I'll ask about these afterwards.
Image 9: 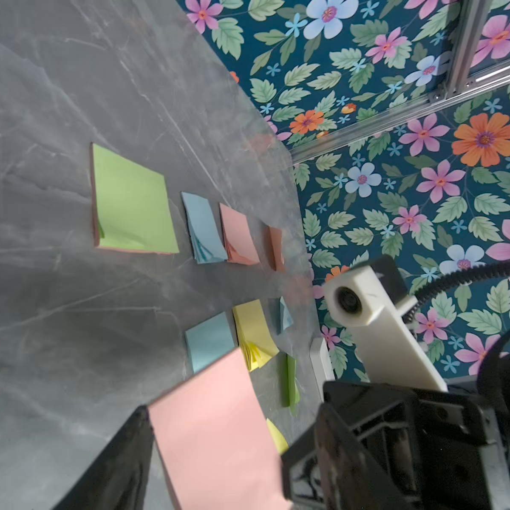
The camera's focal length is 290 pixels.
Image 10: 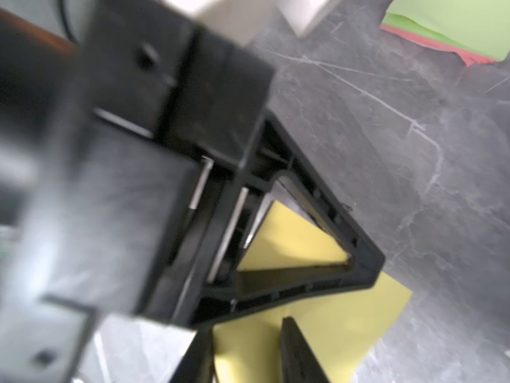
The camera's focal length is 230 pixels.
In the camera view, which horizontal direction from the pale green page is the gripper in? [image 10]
left
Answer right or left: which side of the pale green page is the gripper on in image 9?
right
